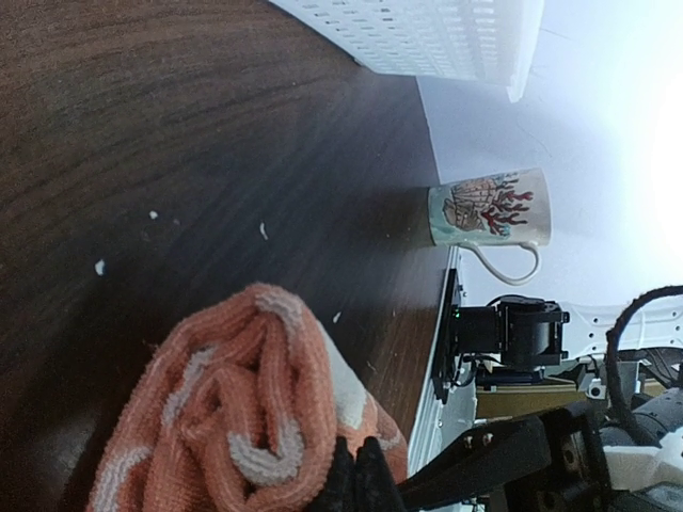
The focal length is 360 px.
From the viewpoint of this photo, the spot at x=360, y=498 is 0.065m away.
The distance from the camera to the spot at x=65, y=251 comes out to 0.062m.
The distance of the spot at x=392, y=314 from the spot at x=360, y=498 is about 0.200m.
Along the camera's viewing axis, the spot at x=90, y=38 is 0.062m out.
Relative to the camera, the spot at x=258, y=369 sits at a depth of 0.086m.
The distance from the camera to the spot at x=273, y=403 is 0.076m.
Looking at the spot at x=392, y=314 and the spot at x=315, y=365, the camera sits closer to the spot at x=315, y=365.
